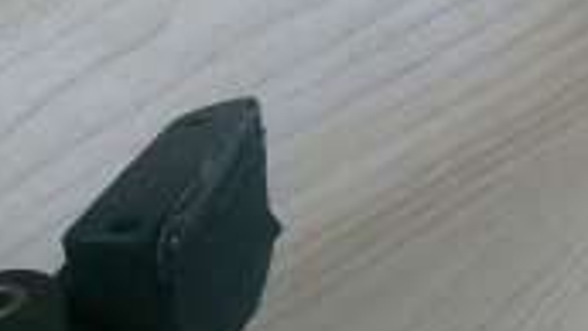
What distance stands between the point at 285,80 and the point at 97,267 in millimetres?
127

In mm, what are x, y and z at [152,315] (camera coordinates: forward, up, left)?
(78, -15, 14)

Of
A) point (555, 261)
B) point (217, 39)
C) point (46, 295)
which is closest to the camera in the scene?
point (46, 295)

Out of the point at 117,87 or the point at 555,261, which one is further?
the point at 117,87

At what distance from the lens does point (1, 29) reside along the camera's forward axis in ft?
0.693

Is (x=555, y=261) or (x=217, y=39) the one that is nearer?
(x=555, y=261)

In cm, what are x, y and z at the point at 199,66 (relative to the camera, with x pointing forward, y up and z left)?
(20.3, 2.6, 2.3)

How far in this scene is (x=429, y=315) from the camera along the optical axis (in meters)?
0.182

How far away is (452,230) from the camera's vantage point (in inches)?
7.30

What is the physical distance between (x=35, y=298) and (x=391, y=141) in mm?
126

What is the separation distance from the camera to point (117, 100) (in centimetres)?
20.3

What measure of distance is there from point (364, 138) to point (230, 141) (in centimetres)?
9.9

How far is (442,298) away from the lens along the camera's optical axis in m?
0.182

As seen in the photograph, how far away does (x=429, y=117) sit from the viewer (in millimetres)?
192

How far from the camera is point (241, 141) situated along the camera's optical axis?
0.324 ft

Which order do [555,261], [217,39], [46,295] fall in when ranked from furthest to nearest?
[217,39] → [555,261] → [46,295]

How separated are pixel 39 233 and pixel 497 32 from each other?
0.127 m

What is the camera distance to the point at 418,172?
0.621ft

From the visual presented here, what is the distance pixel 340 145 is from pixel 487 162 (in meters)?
0.038

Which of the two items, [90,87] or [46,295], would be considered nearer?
[46,295]

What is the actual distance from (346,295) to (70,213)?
72mm

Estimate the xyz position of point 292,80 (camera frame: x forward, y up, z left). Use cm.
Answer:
(19.9, 2.2, 0.0)

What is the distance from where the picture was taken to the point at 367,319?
0.603 feet
